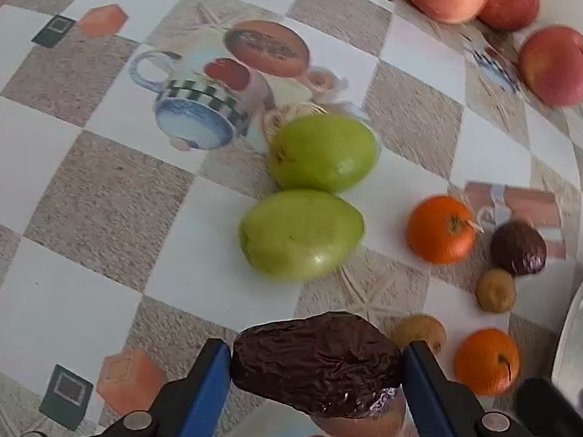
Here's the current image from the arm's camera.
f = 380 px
Placing cropped thumbnails of the dark wrinkled fruit at column 517, row 249 and the green mango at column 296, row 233 side by side in their original left-to-right order, which would be at the left end, the dark wrinkled fruit at column 517, row 249 or the green mango? -> the green mango
A person stands across from the camera looking straight at it. To that person, is the dark wrinkled fruit at column 517, row 249 on the left or right side of the wrinkled dark date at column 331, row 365? -> left
Looking from the bottom of the picture upward, is the wrinkled dark date seen later than the green mango? -> no
